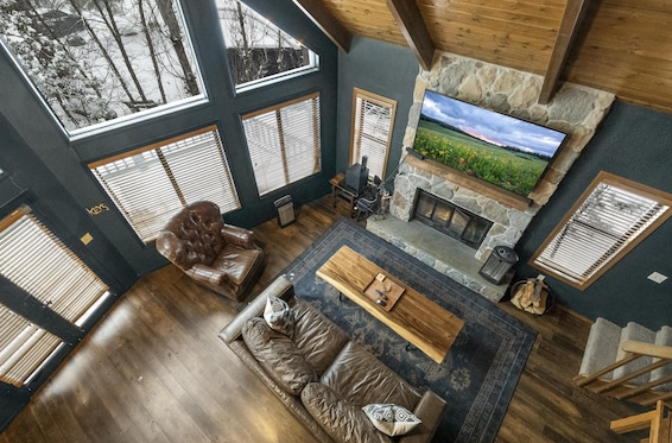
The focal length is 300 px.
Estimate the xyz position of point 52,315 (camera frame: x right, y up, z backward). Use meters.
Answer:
(-3.47, -1.15, -3.52)

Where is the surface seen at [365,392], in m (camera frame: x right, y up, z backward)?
(0.30, -1.81, -3.17)

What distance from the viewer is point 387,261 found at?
16.8 ft

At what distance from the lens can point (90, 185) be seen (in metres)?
3.56

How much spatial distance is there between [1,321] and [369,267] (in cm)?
424

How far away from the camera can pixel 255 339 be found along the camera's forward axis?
3.06 m

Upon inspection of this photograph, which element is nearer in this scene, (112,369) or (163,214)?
(112,369)

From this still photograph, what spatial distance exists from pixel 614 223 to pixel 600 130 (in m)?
1.14

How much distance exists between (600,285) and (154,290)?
6283mm

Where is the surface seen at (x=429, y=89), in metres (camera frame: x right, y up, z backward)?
(1.21, 1.72, -4.12)

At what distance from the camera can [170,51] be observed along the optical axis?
3.59 metres

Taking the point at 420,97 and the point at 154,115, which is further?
the point at 420,97

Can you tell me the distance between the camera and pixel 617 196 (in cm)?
352

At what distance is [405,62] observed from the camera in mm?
4246

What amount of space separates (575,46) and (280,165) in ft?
13.2

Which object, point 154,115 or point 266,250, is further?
point 266,250

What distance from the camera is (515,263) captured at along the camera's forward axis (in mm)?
4440

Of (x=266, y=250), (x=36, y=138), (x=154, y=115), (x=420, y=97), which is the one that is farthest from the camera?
(x=266, y=250)

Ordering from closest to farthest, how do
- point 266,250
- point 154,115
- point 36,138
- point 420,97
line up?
point 36,138, point 154,115, point 420,97, point 266,250

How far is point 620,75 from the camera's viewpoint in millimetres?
2817

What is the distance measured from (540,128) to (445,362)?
2984mm

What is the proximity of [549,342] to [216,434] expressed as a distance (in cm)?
433

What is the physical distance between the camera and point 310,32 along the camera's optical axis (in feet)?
14.3
